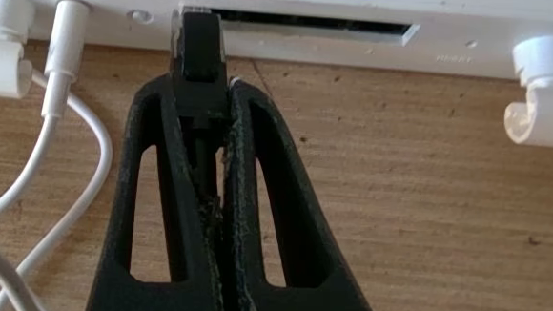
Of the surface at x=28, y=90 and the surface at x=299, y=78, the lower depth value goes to the surface at x=28, y=90.
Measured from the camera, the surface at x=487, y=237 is 18.5 centimeters away.
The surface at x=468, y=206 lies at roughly 18.7 centimeters from the camera.
